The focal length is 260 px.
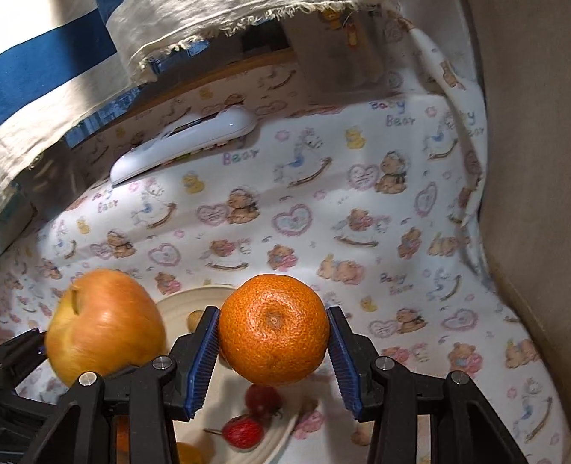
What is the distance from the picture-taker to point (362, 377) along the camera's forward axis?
69 mm

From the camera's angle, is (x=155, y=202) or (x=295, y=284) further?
(x=155, y=202)

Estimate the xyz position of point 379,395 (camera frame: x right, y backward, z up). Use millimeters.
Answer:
(29, -64, -48)

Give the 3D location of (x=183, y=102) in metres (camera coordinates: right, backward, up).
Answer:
(-0.124, -0.279, 0.162)

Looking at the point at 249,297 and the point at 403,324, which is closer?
the point at 249,297

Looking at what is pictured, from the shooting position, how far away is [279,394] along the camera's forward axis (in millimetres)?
146

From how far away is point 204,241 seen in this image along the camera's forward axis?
237 millimetres

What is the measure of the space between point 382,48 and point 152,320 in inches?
10.18

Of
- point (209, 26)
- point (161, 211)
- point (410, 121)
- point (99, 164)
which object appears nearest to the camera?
point (209, 26)

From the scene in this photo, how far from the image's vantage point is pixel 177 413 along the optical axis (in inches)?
2.22

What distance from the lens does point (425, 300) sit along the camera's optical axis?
0.230m

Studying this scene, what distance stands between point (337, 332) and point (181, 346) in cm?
6.0

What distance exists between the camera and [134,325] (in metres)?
0.112

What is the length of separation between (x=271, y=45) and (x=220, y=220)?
0.350 meters

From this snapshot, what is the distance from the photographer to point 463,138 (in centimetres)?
18.8

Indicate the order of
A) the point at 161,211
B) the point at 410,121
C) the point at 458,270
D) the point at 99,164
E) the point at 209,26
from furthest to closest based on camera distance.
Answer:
the point at 99,164 > the point at 458,270 > the point at 161,211 > the point at 410,121 > the point at 209,26

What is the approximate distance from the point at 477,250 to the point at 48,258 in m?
0.496

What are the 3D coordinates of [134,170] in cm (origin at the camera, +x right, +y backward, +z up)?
(-12.5, -19.0, 5.3)

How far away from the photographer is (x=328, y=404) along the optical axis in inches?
5.83

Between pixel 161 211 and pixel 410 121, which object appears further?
pixel 161 211

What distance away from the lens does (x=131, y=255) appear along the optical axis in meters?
0.237

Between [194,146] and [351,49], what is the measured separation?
14.4 cm

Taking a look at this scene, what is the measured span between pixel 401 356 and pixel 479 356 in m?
0.067
